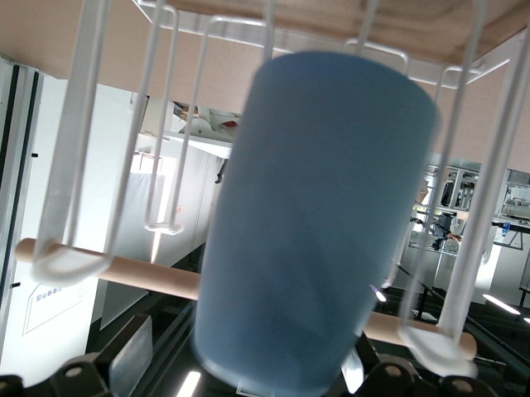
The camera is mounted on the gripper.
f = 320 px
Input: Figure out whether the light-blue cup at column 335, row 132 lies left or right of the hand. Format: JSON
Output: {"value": "right"}
